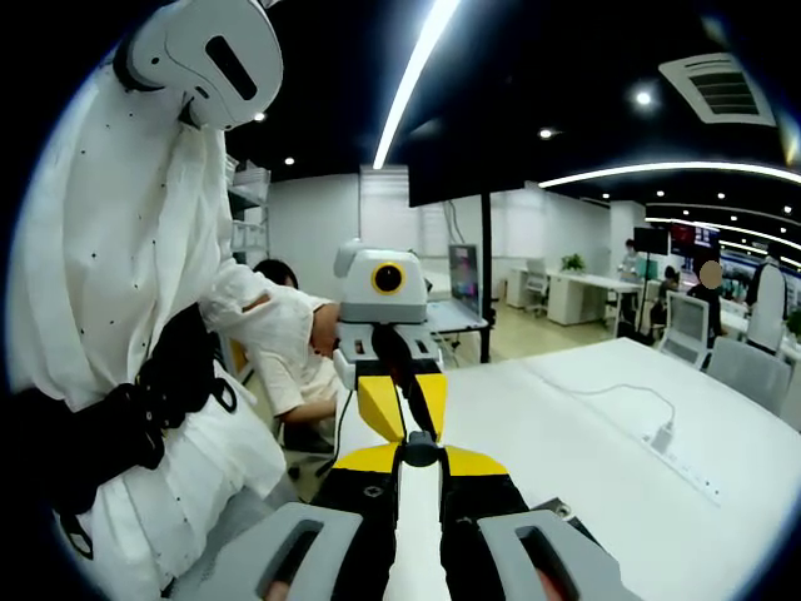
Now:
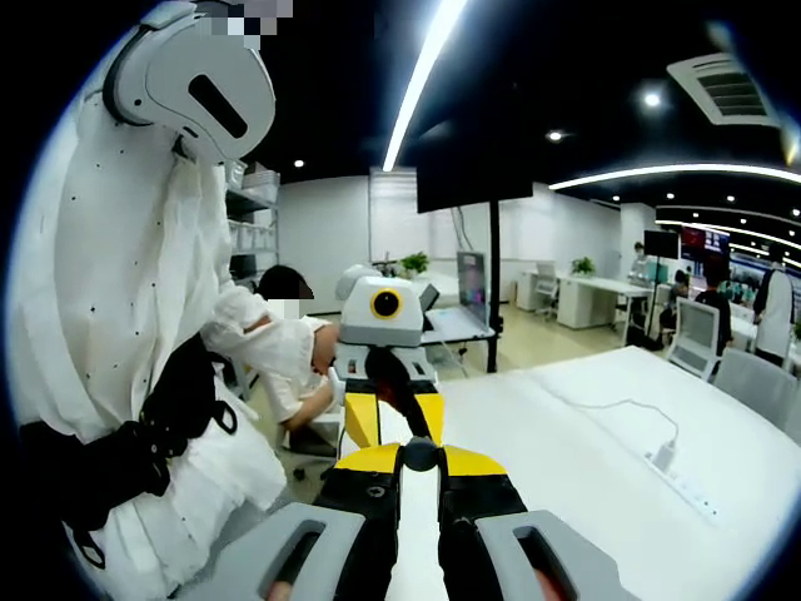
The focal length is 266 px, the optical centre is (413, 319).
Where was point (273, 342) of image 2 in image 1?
[271, 321]
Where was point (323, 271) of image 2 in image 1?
[312, 267]
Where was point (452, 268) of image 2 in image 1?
[442, 265]
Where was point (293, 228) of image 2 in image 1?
[283, 226]
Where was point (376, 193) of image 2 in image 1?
[366, 191]
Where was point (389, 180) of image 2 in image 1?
[379, 178]
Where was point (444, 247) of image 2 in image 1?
[434, 245]
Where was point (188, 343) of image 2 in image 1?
[187, 311]
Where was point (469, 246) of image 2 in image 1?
[461, 238]
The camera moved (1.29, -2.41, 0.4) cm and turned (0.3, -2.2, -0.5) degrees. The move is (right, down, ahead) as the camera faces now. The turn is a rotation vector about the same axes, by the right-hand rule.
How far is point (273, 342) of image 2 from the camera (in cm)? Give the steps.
In image 1: (271, 321)
Lens distortion: too large to triangulate
Depth by eye ≈ 30.2 cm
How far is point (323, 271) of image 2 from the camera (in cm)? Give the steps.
In image 1: (312, 267)
Lens distortion: small
Without the rotation = (312, 267) rotated by (-0.3, 2.2, 0.5) degrees = (324, 268)
Parallax in y = 268 − 271 = -3 px, too small to triangulate
Depth by eye ≈ 437.0 cm
